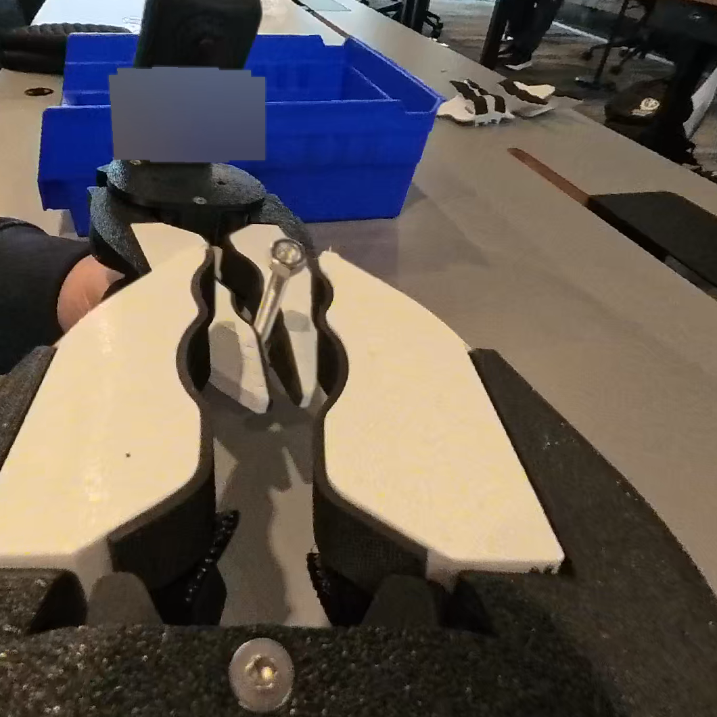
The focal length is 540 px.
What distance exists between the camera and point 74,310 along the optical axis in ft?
0.828

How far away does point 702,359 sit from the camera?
0.385 meters

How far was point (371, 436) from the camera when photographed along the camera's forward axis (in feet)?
0.262

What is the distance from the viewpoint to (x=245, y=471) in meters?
0.260

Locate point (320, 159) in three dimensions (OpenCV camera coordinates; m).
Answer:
(-0.030, -0.150, 0.395)

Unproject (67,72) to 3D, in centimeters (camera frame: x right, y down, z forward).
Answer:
(-27.5, -27.1, 44.9)

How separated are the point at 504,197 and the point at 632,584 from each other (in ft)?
1.663

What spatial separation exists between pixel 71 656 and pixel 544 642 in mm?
46

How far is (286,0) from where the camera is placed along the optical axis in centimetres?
126.7

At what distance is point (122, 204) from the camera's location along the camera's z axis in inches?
8.13

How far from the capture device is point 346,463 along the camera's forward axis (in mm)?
76

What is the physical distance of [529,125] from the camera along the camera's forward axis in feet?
2.304

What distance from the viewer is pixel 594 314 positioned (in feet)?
1.327

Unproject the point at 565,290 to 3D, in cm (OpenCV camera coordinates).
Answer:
(14.3, -5.3, 42.1)
